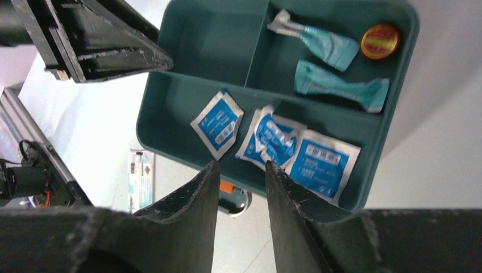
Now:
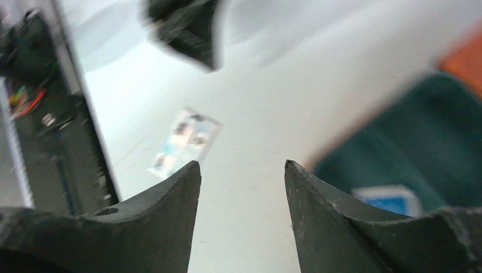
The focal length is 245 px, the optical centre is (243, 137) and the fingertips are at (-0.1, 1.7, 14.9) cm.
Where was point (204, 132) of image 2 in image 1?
[146, 162]
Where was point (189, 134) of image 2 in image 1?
[139, 169]
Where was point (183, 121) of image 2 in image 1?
[132, 161]
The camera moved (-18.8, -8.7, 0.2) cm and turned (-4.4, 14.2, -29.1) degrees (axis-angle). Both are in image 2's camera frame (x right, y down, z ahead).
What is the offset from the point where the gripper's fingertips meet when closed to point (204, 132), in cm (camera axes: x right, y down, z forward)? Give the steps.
Match in image 1: (146, 162)
Lens distortion: small
Corrected for the turn = (146, 162) rotated by (4.4, -14.2, 29.1) degrees = (74, 72)
Disparity in x = 74 - 204 = -130 px
Pixels from centre = 74 - 243 = -169 px
Depth = (focal length * move right - pixels from centre * move ahead) / disparity = (245 * (-18.8) - (-169) * 0.2) / (-130) = (-4606 - (-33.8)) / (-130) = -4572.2 / (-130) = 35.2 cm
Right of the camera = (x - centre x) * depth / focal length = (204 - 243) * 35.2 / 245 = -5.6 cm
Down from the camera = (y - centre y) * depth / focal length = (132 - 137) * 35.2 / 245 = -0.7 cm
Offset = (right, down, depth) - fingertips = (-5.6, -0.7, 35.2) - (-0.1, 1.7, 14.9) = (-5.5, -2.4, 20.3) cm
Would the fingertips close on that exact spot? no
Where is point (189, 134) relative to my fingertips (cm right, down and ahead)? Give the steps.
Match in image 1: (139, 169)
Lens distortion: small
Corrected for the turn = (139, 169) rotated by (4.4, -14.2, 29.1) degrees = (61, 74)
Disparity in x = 61 - 189 = -128 px
Pixels from centre = 61 - 243 = -182 px
Depth = (focal length * move right - pixels from centre * move ahead) / disparity = (245 * (-18.8) - (-182) * 0.2) / (-128) = (-4606 - (-36.4)) / (-128) = -4569.6 / (-128) = 35.7 cm
Right of the camera = (x - centre x) * depth / focal length = (189 - 243) * 35.7 / 245 = -7.9 cm
Down from the camera = (y - centre y) * depth / focal length = (134 - 137) * 35.7 / 245 = -0.4 cm
Offset = (right, down, depth) - fingertips = (-7.9, -0.4, 35.7) - (-0.1, 1.7, 14.9) = (-7.8, -2.1, 20.8) cm
Would the fingertips close on that exact spot? no
